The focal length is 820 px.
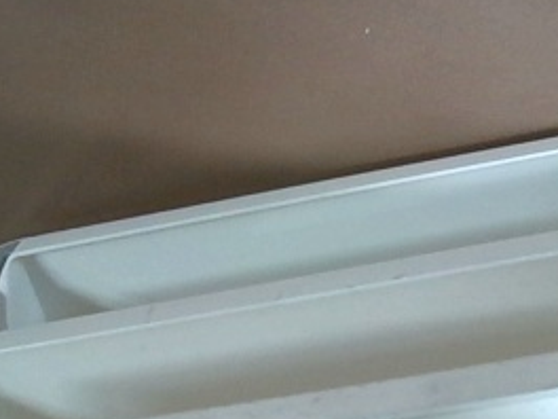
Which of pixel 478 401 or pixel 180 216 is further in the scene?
pixel 180 216

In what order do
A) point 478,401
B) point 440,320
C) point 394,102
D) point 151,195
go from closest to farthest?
point 478,401, point 440,320, point 394,102, point 151,195

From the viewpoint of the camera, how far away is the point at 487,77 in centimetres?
29.0

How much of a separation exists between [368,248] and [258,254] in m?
0.040

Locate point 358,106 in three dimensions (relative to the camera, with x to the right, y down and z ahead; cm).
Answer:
(2.9, -3.7, 29.6)

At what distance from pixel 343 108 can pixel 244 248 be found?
0.205 ft

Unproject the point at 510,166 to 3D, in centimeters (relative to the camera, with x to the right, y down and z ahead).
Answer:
(8.0, -1.5, 28.1)

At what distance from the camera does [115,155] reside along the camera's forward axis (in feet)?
1.012

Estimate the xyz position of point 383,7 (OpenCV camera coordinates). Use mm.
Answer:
(36, -69, 280)

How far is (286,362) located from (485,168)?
0.339 ft

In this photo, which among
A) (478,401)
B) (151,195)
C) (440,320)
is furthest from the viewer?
(151,195)

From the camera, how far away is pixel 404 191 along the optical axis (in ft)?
0.944

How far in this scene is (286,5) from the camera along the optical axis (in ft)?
0.920

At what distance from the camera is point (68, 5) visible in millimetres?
283

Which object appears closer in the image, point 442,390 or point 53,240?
point 442,390

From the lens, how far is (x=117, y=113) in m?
0.301

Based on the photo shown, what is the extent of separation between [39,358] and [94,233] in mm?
73

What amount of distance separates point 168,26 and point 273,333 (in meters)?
0.118

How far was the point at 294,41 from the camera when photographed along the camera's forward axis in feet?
0.938

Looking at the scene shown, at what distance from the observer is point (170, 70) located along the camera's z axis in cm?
29.2

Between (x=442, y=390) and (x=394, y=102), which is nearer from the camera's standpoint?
(x=442, y=390)

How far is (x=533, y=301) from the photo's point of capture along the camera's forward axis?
0.217 m

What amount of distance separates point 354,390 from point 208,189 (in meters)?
0.161
